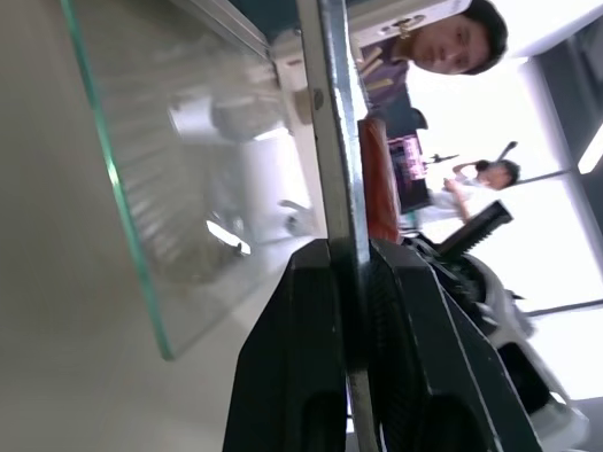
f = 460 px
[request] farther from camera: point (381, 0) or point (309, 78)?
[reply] Point (381, 0).
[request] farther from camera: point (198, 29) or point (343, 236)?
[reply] Point (198, 29).
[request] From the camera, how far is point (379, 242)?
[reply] Approx. 0.09 m.
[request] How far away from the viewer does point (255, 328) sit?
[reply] Approx. 0.07 m.
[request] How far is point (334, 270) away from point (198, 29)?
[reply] Approx. 0.22 m.
